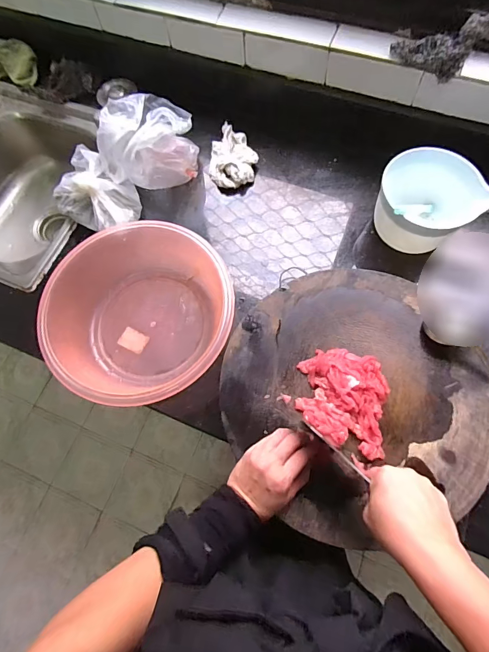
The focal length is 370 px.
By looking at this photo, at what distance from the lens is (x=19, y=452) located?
1375 millimetres

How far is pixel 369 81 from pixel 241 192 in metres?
0.285

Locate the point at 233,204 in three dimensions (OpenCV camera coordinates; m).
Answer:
(-0.021, -0.229, 0.692)

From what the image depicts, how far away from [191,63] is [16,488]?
1423mm

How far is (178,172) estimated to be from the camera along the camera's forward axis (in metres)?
0.675

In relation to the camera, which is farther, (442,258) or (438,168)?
(442,258)

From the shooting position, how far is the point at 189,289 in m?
0.621

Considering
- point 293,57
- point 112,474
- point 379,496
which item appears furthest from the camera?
point 112,474

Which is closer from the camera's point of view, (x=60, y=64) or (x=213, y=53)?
(x=213, y=53)

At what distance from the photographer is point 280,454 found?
44.3cm

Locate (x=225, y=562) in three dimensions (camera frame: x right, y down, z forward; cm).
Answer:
(-2.0, 25.6, 42.1)

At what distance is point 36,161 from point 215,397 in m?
0.783

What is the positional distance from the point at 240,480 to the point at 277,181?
0.525 m

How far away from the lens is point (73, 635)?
0.972ft

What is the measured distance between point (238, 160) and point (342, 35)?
255mm

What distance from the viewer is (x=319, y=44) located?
0.593 m

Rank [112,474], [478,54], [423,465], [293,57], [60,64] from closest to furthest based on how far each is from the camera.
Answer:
[423,465] < [478,54] < [293,57] < [60,64] < [112,474]

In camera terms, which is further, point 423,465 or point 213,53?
point 213,53

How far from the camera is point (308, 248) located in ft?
2.131

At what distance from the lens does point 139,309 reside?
62.4 cm

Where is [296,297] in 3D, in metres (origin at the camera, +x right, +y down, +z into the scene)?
(0.079, -0.045, 0.566)

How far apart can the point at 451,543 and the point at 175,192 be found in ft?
2.158

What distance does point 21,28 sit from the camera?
82.6 cm
